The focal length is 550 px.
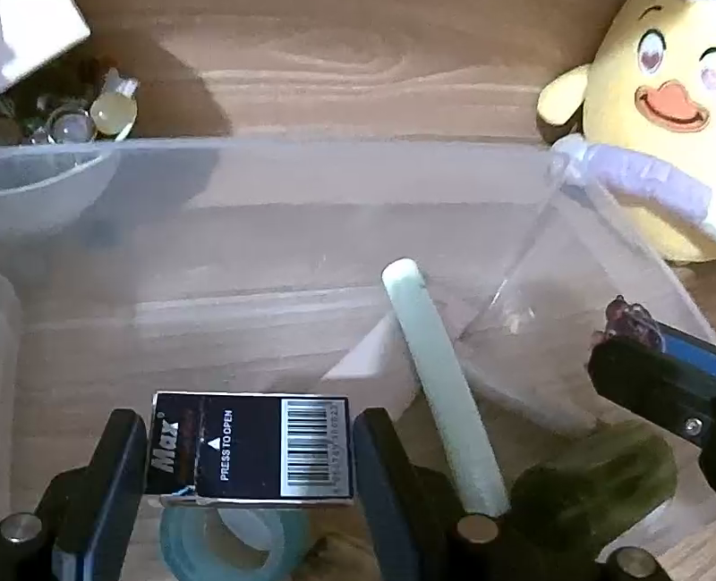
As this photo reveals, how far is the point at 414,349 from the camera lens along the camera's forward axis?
0.208 m

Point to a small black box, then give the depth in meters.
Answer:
(254, 446), 0.117 meters

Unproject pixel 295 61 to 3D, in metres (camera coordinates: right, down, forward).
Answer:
(-0.031, -0.128, 0.288)

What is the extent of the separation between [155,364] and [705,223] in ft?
0.912

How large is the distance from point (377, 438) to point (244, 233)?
120 millimetres

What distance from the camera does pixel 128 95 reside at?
0.211 meters

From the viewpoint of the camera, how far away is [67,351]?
186mm

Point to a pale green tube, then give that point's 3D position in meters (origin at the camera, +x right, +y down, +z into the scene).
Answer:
[440,379], at (0.031, 0.032, 0.198)

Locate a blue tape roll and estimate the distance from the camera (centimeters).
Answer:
(225,553), 13.2 centimeters

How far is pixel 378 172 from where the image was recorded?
0.668 feet

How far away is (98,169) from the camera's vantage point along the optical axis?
6.37 inches

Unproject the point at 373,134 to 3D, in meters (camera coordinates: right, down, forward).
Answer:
(0.012, -0.099, 0.344)

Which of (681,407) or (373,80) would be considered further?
(373,80)

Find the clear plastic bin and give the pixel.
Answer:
[225, 155]

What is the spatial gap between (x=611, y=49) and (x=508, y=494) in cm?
28.4

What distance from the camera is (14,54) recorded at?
6.25 inches

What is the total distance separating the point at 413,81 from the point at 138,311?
0.729ft

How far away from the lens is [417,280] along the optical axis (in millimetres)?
220

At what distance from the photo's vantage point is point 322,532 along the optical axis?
0.501 feet

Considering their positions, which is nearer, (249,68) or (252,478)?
(252,478)

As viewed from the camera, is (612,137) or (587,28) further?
(587,28)
